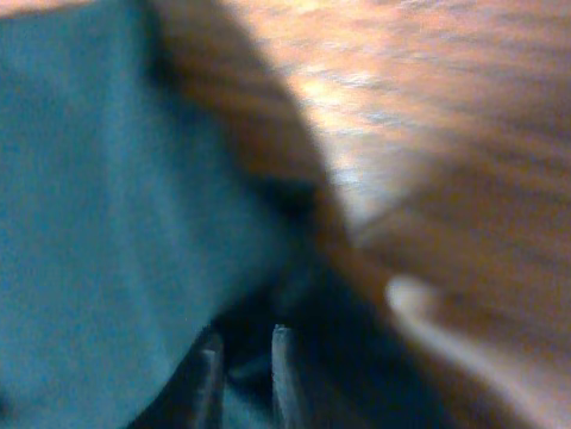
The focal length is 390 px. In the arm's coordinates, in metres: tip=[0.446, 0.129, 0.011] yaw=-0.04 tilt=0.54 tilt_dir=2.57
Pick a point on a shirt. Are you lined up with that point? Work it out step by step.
Shirt: at (46, 203)
Where the gripper would land: (266, 332)
Error right in the image ≈ -0.101 m
Error up in the image ≈ 0.028 m
Image right, in the arm's axes = (cos(yaw), sin(yaw)) = (cos(-0.04), sin(-0.04)) = (0.999, -0.040)
Image up, in the arm's axes = (-sin(yaw), cos(yaw)) = (0.040, 0.999)
Move = error right * image right + error up * image up = -0.101 * (0.999, -0.040) + 0.028 * (0.040, 0.999) = (-0.100, 0.032) m
Target = tip + move = (0.446, 0.129) + (-0.100, 0.032) = (0.346, 0.161) m
Length of the move = sqrt((-0.100)^2 + 0.032^2) = 0.105 m
Lined up (within 0.02 m)? 0.105 >= 0.02, so no
